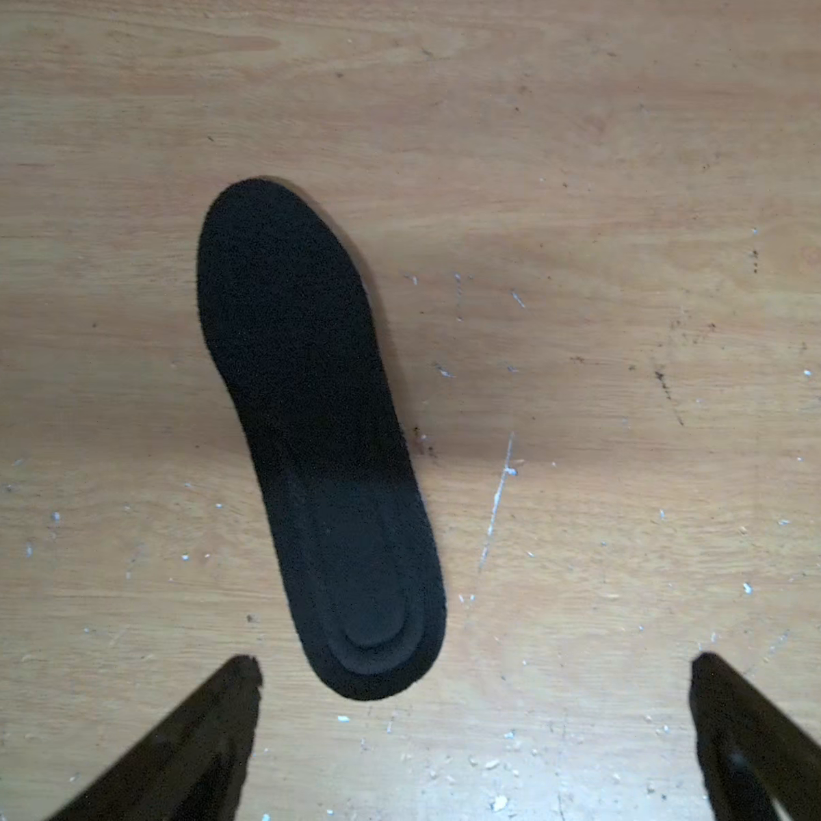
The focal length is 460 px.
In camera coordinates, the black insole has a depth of 8.3 in.
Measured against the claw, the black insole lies left.
